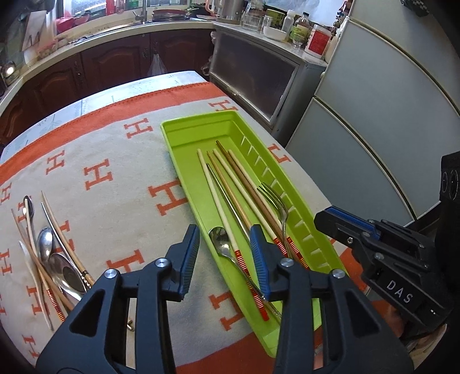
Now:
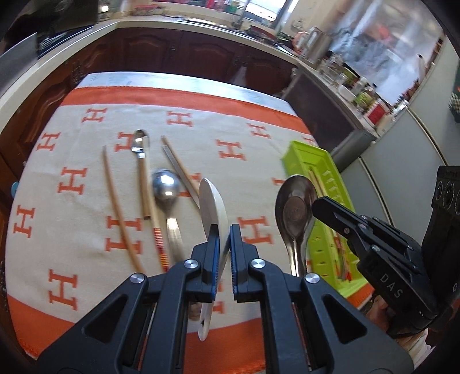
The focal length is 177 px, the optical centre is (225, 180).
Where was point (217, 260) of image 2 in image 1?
on the gripper
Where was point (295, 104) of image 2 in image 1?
[224, 67]
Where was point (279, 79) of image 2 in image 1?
[200, 50]
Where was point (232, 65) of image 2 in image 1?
[143, 59]
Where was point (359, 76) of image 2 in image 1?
[286, 11]
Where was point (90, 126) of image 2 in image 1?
[3, 207]
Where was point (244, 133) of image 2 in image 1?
[116, 142]
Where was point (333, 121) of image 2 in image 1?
[269, 68]
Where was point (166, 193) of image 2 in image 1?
[46, 253]
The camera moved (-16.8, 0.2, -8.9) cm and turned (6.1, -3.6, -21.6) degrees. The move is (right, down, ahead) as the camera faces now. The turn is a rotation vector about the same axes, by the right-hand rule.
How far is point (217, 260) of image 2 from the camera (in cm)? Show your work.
Same point in image 1: it moves with the camera, so can't triangulate
Depth by eye ≈ 8.7 cm
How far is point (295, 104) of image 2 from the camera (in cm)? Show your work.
Same point in image 1: (224, 67)
Lens distortion: too large to triangulate
Depth by eye ≈ 94.1 cm
